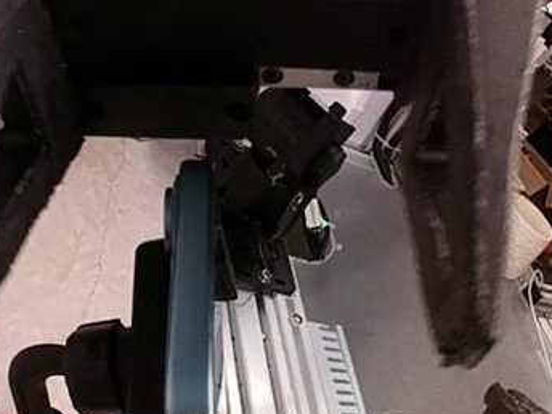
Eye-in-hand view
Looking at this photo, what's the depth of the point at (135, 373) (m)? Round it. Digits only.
0.12
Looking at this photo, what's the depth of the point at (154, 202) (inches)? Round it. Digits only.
20
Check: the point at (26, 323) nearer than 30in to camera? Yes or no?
Yes
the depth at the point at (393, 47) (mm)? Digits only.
130
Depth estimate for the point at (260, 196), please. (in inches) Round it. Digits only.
20
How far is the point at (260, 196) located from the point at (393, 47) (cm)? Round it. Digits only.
39
